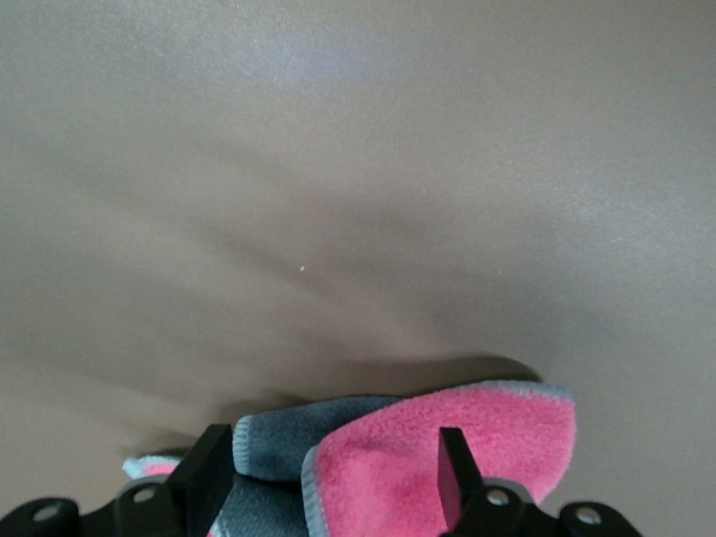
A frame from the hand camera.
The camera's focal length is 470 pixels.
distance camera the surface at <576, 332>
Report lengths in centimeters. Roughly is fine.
~19 centimeters.

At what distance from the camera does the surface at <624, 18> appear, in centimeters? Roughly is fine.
~16 centimeters.

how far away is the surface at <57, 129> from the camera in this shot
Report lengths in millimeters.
~162 millimeters.

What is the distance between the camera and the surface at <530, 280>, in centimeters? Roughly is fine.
~18 centimeters.

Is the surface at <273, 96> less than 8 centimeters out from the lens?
No.

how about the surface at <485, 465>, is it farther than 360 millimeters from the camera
No.

